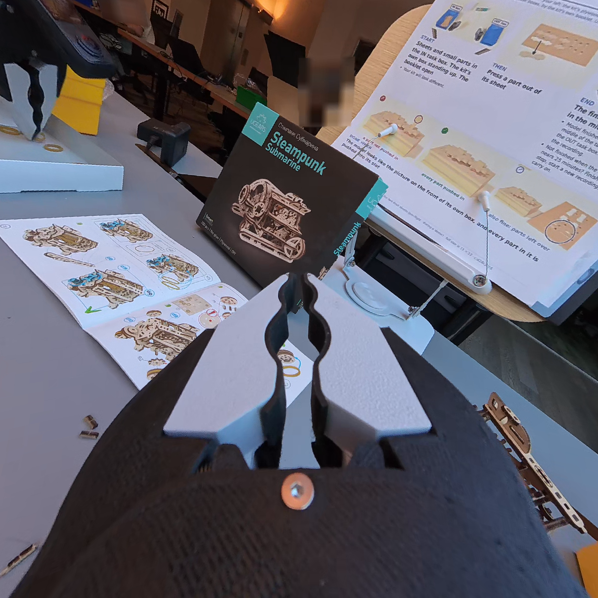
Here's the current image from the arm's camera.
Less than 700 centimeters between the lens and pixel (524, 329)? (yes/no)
yes
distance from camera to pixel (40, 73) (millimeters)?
335 millimeters
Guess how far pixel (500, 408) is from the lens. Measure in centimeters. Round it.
22 centimeters
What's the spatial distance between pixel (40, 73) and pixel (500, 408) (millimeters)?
606 millimeters
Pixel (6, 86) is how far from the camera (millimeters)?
315 millimeters
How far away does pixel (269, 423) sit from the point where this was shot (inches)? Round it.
3 inches
